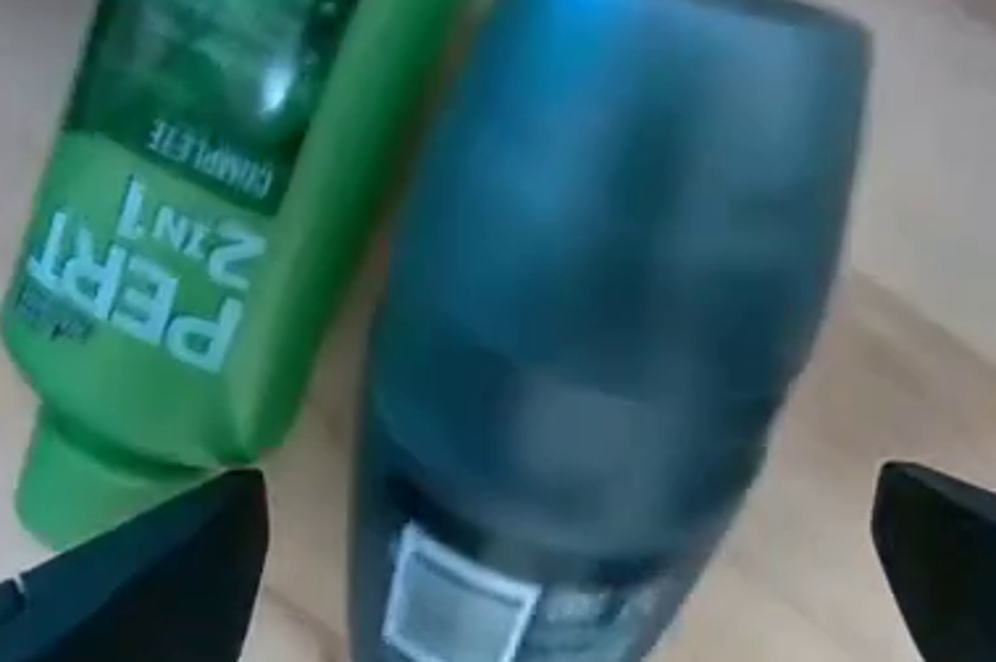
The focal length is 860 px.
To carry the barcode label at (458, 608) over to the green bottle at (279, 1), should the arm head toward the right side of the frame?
no

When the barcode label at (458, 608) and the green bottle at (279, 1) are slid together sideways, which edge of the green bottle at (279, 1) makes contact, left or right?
right

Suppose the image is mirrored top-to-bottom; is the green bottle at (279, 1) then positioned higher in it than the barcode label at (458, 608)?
no

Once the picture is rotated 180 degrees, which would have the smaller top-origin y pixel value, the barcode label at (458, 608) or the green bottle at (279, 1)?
the barcode label

